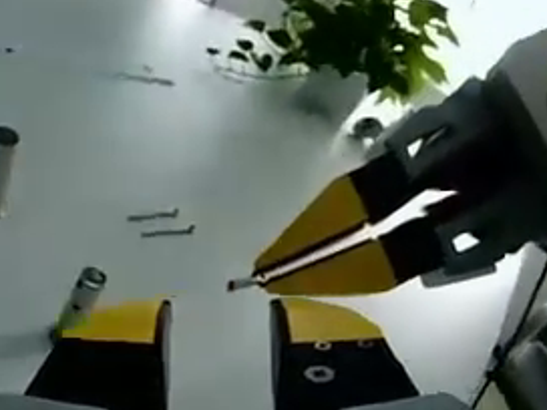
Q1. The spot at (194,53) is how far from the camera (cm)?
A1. Its depth is about 77.1 centimetres.

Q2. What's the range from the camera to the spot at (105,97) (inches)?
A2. I'd estimate 17.9 inches.

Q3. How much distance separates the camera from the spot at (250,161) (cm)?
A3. I'd estimate 53.8 centimetres.

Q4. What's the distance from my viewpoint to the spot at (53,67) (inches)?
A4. Looks like 17.2 inches.

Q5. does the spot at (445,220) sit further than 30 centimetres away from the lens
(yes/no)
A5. no

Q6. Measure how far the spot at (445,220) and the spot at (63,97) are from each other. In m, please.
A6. Somewhere around 0.394 metres.

